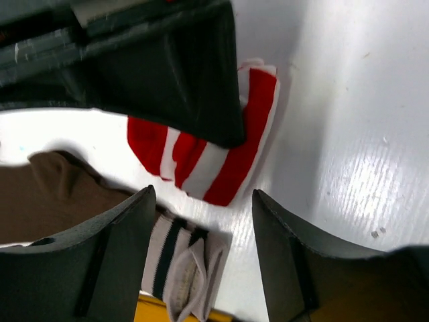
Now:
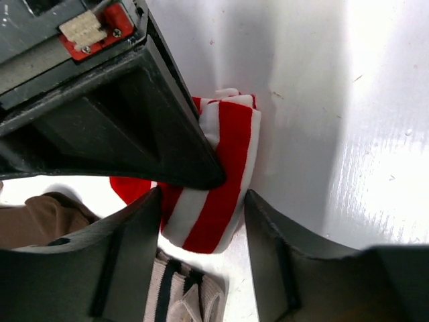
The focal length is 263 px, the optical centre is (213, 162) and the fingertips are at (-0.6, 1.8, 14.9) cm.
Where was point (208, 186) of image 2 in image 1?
[230, 144]
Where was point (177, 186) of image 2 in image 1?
[202, 141]
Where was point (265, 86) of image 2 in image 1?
[286, 57]
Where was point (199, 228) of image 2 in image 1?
[218, 182]
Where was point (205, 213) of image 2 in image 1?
[225, 169]
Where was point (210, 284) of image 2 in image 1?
[214, 238]
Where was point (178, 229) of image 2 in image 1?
[199, 182]
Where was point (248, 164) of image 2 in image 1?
[266, 127]
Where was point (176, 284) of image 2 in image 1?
[182, 238]
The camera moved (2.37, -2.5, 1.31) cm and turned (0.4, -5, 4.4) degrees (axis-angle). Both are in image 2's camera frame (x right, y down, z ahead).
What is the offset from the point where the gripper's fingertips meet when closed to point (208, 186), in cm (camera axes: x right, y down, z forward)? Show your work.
Same point in image 1: (230, 144)
Lens distortion: small
With the camera's turn undone = (230, 144) rotated by (-0.4, 5, -4.4) degrees = (252, 144)
Parallax in x = 252 - 208 = 44 px
Pixels from centre = 252 - 213 = 39 px
Depth = (focal length * move right - pixels from centre * move ahead) / parallax = (263 * 2.37 - 39 * 1.31) / 44 = (623.31 - 51.09) / 44 = 572.22 / 44 = 13.0 cm
Right of the camera = (x - centre x) * depth / focal length = (208 - 213) * 13.0 / 263 = -0.2 cm
Down from the camera = (y - centre y) * depth / focal length = (186 - 162) * 13.0 / 263 = 1.2 cm
Offset = (right, down, depth) - fingertips = (-0.2, 1.2, 13.0) - (-0.6, 1.8, 14.9) = (0.4, -0.6, -1.9) cm
Would closing now pinch that exact spot? no
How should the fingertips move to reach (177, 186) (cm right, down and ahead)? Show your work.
Same point in image 1: (202, 141)
Lens distortion: small
With the camera's turn undone = (202, 141) rotated by (-0.4, 5, -4.4) degrees = (223, 143)
Parallax in x = 223 - 177 = 46 px
Pixels from centre = 223 - 213 = 10 px
Depth = (focal length * move right - pixels from centre * move ahead) / parallax = (263 * 2.37 - 10 * 1.31) / 46 = (623.31 - 13.1) / 46 = 610.21 / 46 = 13.3 cm
Right of the camera = (x - centre x) * depth / focal length = (177 - 213) * 13.3 / 263 = -1.8 cm
Down from the camera = (y - centre y) * depth / focal length = (186 - 162) * 13.3 / 263 = 1.2 cm
Offset = (right, down, depth) - fingertips = (-1.8, 1.2, 13.3) - (-0.6, 1.8, 14.9) = (-1.2, -0.6, -1.6) cm
Would closing now pinch that exact spot? maybe
